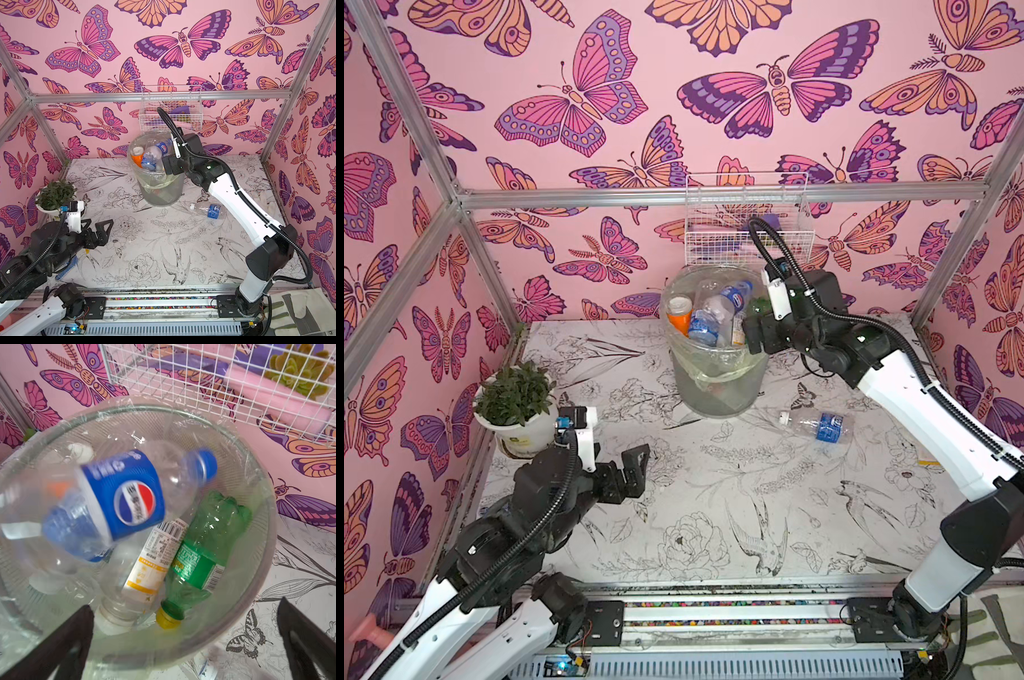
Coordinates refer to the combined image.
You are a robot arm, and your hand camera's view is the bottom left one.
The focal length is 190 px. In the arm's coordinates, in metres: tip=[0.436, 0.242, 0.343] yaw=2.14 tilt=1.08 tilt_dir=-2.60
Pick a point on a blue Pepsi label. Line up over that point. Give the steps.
Blue Pepsi label: pixel (125, 500)
Where the gripper would land: (179, 642)
Error right in the picture ≈ -0.054 m
Error up in the picture ≈ 0.089 m
Picture right, in the arm's axes = (cos(yaw), sin(yaw)) = (cos(2.14), sin(2.14)) = (-0.539, 0.842)
Picture up, in the arm's axes = (-sin(yaw), cos(yaw)) = (-0.842, -0.539)
Move = error right × picture right + error up × picture up = -0.054 × (-0.539, 0.842) + 0.089 × (-0.842, -0.539) = (-0.046, -0.093) m
Target = tip + move = (0.436, 0.242) + (-0.046, -0.093) = (0.390, 0.149) m
Distance to move = √((-0.046)² + (-0.093)²) = 0.104 m
Lined up already (within 0.02 m)? 0.104 ≥ 0.02, so no
